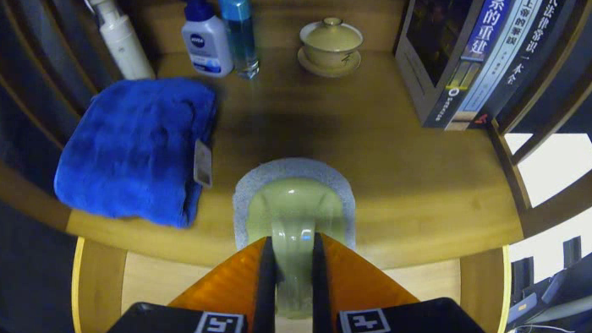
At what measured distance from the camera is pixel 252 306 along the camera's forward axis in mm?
82

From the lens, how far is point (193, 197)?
262 mm

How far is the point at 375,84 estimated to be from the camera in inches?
14.45

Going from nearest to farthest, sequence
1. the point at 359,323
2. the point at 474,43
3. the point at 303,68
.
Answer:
1. the point at 359,323
2. the point at 474,43
3. the point at 303,68

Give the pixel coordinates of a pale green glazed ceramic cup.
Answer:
(294, 222)

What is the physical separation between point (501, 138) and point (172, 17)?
20.59 inches

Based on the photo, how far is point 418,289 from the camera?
33.4 centimetres

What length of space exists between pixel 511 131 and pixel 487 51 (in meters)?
0.139

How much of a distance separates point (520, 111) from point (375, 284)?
1.000 ft

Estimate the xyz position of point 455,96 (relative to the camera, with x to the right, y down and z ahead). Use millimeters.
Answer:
(181, -84, 267)

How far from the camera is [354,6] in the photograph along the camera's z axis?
0.329m

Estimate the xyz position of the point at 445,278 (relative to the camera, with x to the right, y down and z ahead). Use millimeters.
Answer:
(219, 200, 338)

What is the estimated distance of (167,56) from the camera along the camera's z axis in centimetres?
41.3

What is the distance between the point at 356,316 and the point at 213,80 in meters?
0.387

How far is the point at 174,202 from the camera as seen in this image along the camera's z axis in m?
0.224

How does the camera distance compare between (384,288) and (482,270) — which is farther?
(482,270)

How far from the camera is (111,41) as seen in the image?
27.2 cm
